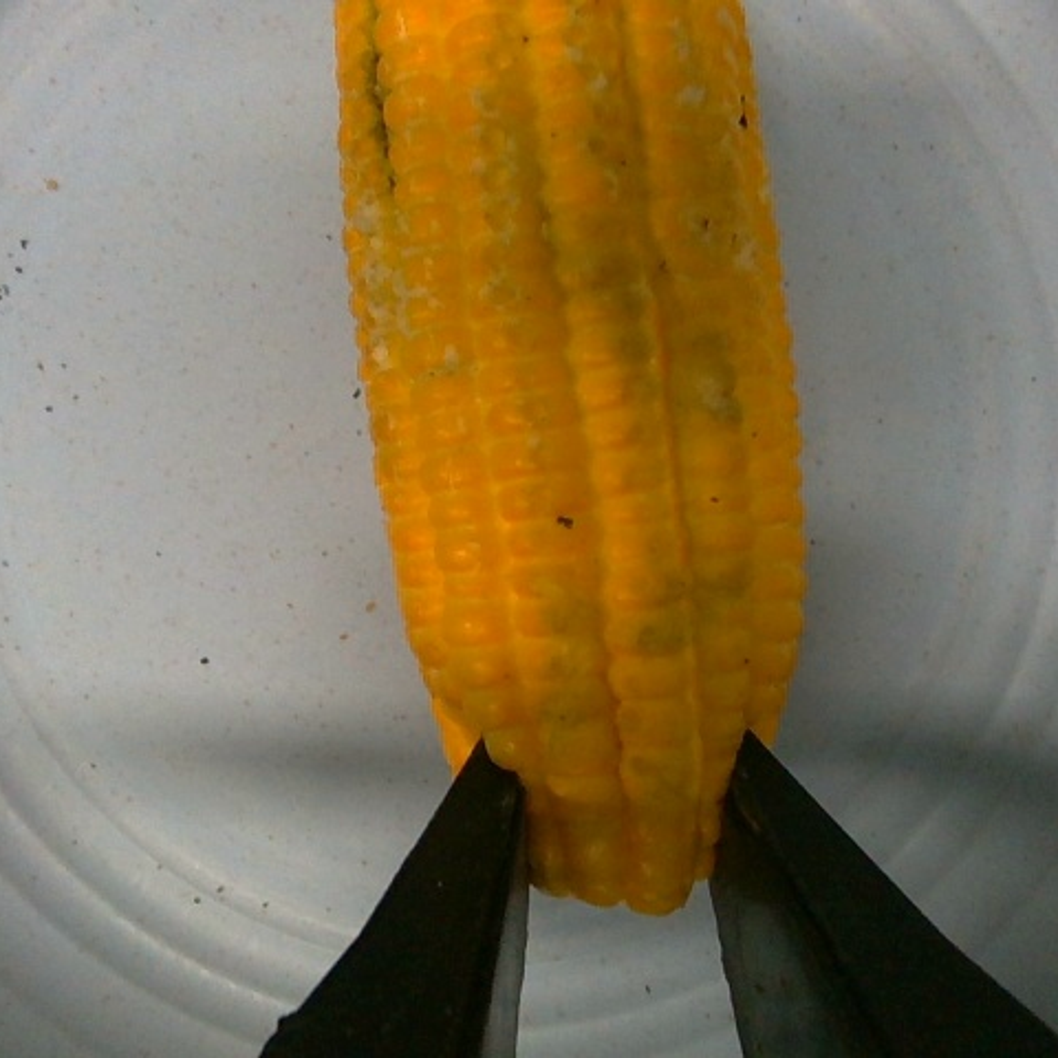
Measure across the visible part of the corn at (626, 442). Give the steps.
Physical span: about 4.4 cm
Endpoints: (375, 469), (796, 425)
Span in pixels = sqrt((796 - 375)^2 + (469 - 425)^2) = 423 px
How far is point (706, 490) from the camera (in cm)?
8.4
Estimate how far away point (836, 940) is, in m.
0.066
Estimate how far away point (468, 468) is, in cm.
8.4
